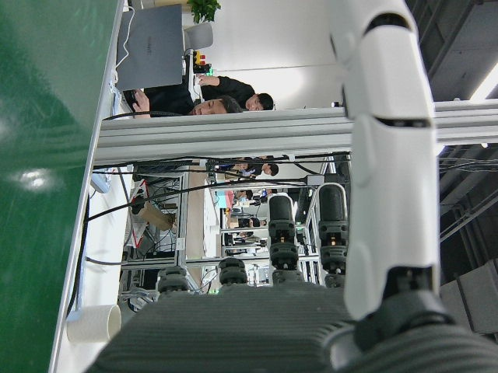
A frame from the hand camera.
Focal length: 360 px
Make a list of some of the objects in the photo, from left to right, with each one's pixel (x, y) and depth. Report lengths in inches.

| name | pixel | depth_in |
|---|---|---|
| white paper roll | [99, 323] | 31.1 |
| gray laptop | [155, 43] | 46.1 |
| aluminum profile beam | [307, 130] | 19.4 |

